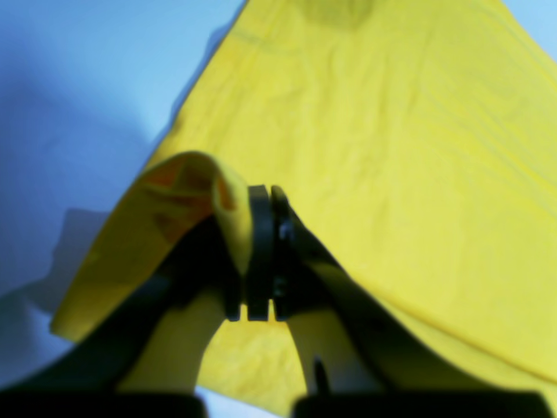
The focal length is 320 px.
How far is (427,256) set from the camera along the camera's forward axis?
9.70 inches

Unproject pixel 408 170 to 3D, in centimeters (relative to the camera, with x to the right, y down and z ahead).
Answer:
(10.1, -3.0, 25.5)

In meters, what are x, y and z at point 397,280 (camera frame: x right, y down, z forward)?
(0.083, 0.051, 0.230)

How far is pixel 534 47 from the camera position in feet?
1.164

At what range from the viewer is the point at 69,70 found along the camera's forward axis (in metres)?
0.155

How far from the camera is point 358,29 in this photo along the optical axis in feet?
0.826

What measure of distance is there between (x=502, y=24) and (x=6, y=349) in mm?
474

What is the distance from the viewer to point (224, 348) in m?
0.166

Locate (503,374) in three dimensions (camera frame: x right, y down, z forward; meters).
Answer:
(0.178, 0.132, 0.262)

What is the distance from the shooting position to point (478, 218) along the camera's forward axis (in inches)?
11.01

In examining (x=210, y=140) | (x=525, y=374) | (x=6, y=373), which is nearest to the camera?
(x=6, y=373)

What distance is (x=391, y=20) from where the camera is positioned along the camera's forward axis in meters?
0.271

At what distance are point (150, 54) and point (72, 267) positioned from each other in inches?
4.89

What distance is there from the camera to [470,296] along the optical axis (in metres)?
0.257

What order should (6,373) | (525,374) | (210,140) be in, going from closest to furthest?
1. (6,373)
2. (210,140)
3. (525,374)

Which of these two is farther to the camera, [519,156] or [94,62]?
[519,156]

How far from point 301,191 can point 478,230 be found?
170 mm

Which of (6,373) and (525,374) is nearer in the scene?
(6,373)

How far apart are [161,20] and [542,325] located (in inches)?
14.88

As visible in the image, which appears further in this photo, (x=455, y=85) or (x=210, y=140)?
(x=455, y=85)

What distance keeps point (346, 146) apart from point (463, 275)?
0.140 m

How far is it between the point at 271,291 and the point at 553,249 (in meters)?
0.337

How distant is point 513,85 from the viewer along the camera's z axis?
32.6 centimetres
